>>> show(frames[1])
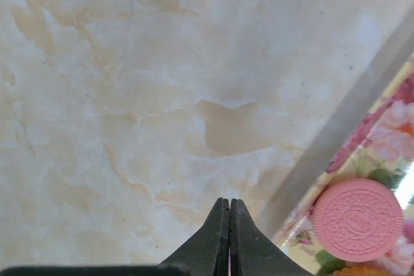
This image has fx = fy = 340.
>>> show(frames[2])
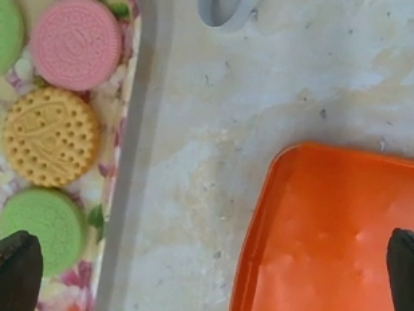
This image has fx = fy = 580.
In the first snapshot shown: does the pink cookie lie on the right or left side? right
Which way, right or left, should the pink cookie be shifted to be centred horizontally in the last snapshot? right
